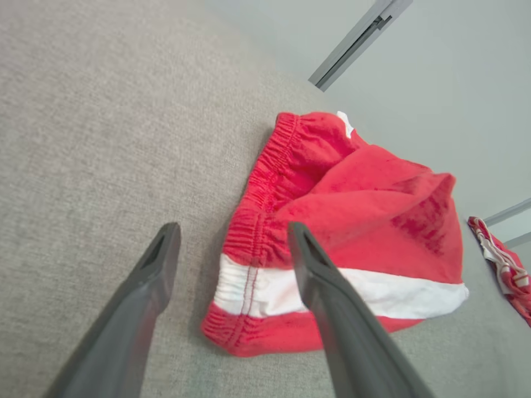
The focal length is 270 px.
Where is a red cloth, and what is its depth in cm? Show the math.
Position in the image: (516, 282)
Edge pixels: (499, 283), (523, 267)
Span in pixels = √((523 - 499)² + (283 - 267)²) = 29 px
True span ≈ 4.3 cm
Distance = focal length × true span / span in pixels = 270 × 4.3 / 29 = 40.0 cm
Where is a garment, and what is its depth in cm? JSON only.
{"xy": [371, 202], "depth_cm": 16.1}
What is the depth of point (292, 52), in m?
0.69
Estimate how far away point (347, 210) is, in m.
0.15
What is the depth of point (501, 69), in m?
0.70
